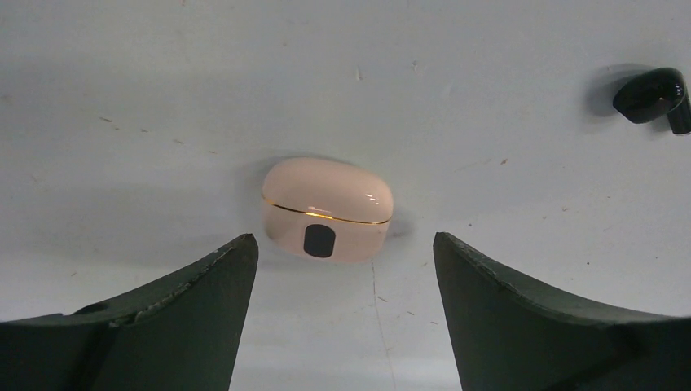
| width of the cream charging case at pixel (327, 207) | 5.2 centimetres |
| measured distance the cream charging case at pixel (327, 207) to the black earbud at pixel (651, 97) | 11.4 centimetres |
